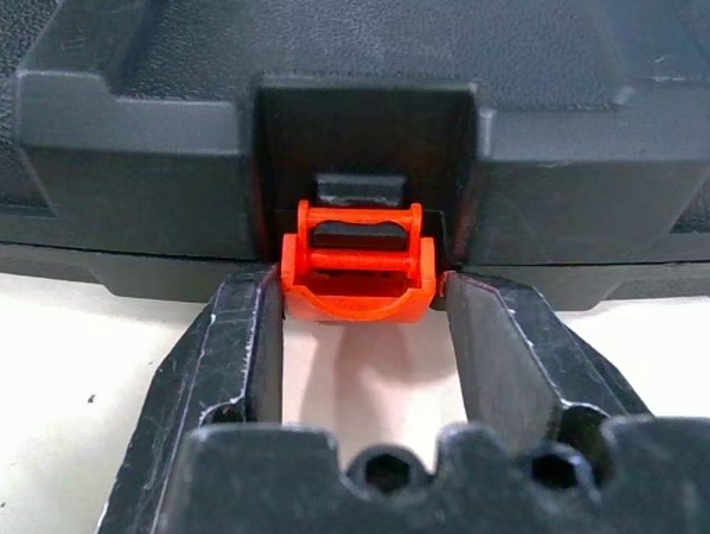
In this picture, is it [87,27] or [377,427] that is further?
[377,427]

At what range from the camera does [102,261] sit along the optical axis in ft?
0.34

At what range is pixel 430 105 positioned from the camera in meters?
0.09

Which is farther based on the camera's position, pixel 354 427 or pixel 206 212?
pixel 354 427

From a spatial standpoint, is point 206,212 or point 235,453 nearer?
point 235,453

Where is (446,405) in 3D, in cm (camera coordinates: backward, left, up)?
(-11.5, -1.9, -2.8)

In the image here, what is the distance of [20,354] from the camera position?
0.390ft

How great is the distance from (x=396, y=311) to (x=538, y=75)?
0.152 feet

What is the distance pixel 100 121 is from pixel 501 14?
0.07 metres

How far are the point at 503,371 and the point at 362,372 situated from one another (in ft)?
0.15

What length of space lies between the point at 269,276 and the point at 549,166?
4.7 cm

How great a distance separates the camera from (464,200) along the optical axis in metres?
0.09

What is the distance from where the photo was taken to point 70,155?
82 millimetres

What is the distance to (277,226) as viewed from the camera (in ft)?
0.34

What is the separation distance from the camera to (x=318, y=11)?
0.311ft

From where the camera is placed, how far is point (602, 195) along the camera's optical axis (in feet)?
0.29

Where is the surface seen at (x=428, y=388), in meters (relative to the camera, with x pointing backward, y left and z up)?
(-0.117, -0.015, -0.025)

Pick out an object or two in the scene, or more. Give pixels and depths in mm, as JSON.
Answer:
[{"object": "small orange latch", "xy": [357, 264], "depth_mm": 100}]
